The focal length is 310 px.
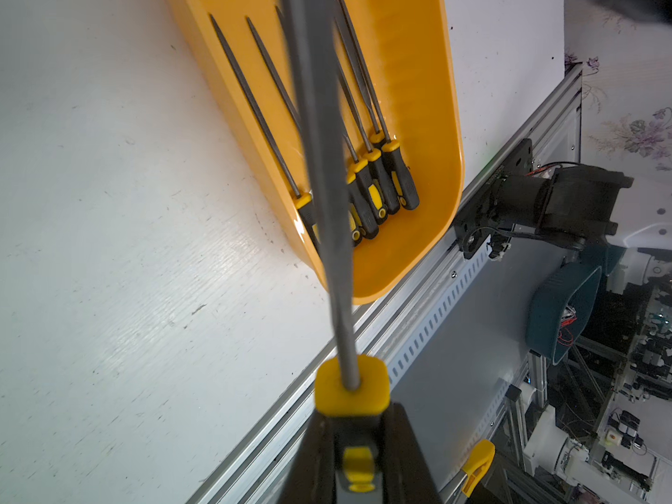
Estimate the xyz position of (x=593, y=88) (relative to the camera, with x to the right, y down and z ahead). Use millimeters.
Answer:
(471, -279, 518)

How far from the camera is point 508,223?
1.385 ft

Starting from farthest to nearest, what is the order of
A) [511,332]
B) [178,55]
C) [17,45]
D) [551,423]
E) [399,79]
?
[551,423] → [511,332] → [399,79] → [178,55] → [17,45]

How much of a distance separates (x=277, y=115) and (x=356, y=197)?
8.6 centimetres

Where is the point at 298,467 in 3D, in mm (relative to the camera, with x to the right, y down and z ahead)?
(-7, 39, 63)

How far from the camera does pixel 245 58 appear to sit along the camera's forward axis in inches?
7.99

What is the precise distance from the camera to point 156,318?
0.218m

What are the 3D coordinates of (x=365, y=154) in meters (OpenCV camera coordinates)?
(0.027, -0.080, 0.270)

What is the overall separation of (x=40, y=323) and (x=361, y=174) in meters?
0.219

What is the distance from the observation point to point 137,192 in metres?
0.193

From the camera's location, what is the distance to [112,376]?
21.2 centimetres

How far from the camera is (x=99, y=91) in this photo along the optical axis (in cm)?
17.1

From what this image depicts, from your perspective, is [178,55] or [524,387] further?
[524,387]

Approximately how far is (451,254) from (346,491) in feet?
1.229

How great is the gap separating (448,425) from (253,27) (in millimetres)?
584

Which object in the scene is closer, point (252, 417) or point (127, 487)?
point (127, 487)

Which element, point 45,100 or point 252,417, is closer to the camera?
point 45,100

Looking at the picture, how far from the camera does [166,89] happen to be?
187mm

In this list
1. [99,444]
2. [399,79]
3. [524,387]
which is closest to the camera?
[99,444]

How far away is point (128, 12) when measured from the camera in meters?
0.169

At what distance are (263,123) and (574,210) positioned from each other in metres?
0.354

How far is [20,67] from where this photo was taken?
0.506 ft

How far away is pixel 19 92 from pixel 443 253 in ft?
1.235
